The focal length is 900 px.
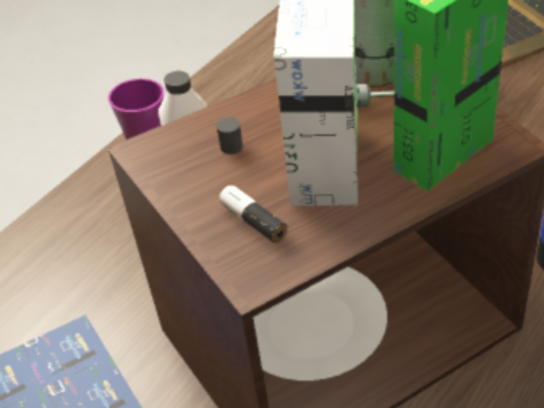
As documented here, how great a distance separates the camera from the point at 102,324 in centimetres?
103.5

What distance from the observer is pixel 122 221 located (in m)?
1.15

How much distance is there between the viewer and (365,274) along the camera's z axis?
1.04 metres

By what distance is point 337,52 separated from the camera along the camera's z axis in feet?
2.17

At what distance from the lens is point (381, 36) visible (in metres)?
0.83

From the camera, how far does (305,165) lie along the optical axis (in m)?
0.73

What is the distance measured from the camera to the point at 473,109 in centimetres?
75.2

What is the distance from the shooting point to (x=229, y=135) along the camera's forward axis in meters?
0.81

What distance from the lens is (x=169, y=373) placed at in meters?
0.98
